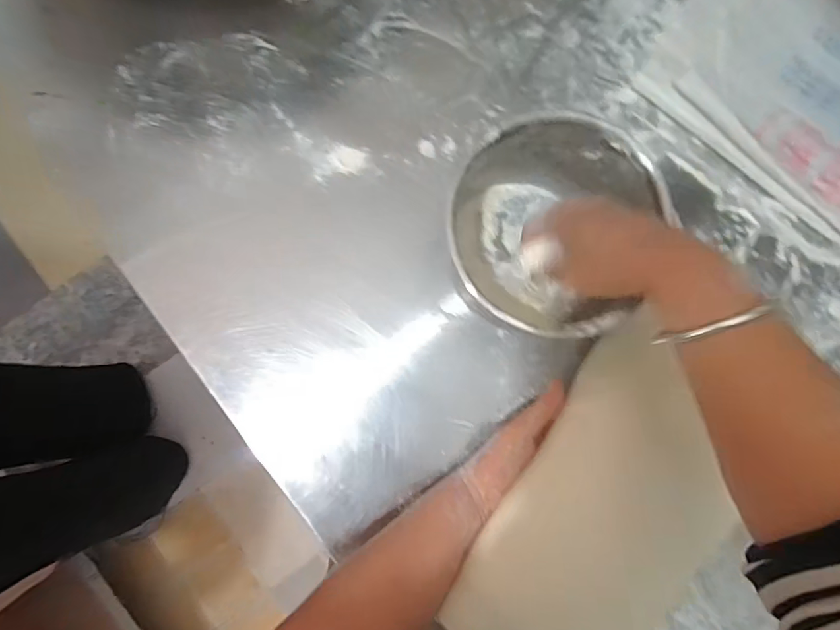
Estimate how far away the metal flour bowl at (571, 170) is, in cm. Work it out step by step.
Edge pixels: (448, 223), (679, 223)
Physical size ~ 18.5 cm
Size in pixels = 679 - 448 = 231 px
Focal length ~ 500 px
Depth = focal length * physical size / size in pixels = 500 * 18.5 / 231 = 40.0 cm
